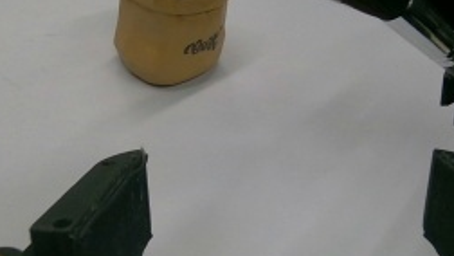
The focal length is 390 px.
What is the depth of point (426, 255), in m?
0.237
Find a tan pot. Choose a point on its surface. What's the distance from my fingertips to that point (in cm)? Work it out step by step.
Where the fingertips would meet: at (280, 177), depth ≈ 11.4 cm
Tan pot: at (172, 26), depth ≈ 26.4 cm
Forward = object depth − fingertip depth = 26.4 − 11.4 = 15.0 cm
Right of the fingertips ≈ -6.1 cm
Down from the fingertips ≈ -9.2 cm
Total distance = √(forward² + right² + down²) = √(15.0² + (-6.1)² + (-9.2)²) = 18.6 cm
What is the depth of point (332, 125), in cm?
30.5
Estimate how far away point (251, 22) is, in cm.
39.3
